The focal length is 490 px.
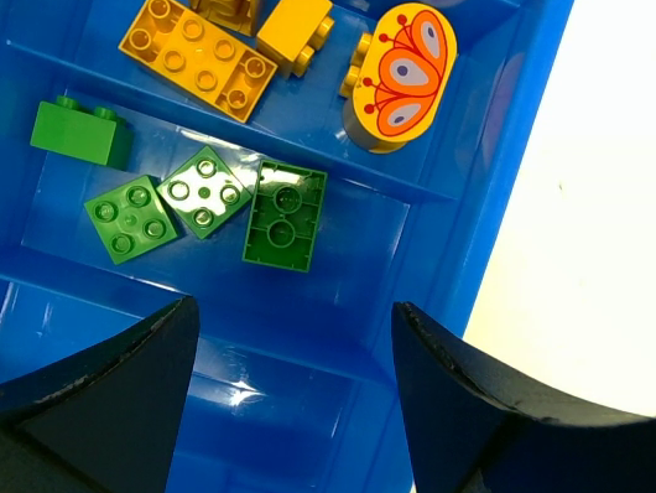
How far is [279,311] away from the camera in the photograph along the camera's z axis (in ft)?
0.814

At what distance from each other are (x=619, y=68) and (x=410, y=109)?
14.3cm

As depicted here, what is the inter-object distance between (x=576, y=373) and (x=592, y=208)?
0.313ft

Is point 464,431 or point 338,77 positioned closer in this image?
point 464,431

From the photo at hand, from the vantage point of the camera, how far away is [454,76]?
0.802 feet

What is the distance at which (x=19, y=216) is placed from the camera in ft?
0.708

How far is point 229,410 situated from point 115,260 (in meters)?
0.097

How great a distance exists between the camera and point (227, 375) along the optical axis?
0.816 feet

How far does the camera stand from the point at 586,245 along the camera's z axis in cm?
27.8

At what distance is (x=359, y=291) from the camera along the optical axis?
0.254m

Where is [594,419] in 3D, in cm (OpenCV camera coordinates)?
(3.5, 2.3, 6.4)

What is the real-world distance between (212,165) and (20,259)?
0.300 ft

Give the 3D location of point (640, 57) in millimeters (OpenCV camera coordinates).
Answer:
(174, -105, 274)

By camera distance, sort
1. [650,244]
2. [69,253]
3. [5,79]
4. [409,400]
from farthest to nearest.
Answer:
[650,244] > [69,253] > [5,79] > [409,400]

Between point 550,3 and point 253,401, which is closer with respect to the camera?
point 550,3

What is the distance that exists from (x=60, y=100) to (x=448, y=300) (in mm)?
178

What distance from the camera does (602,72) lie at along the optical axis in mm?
272

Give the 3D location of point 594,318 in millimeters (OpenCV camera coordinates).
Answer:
(154, 42, 282)

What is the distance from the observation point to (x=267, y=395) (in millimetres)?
252

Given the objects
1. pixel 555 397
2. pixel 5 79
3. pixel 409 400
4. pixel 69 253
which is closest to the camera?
pixel 555 397

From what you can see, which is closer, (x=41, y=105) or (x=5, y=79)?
(x=5, y=79)

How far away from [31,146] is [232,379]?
0.145 meters

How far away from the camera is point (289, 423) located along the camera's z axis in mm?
255
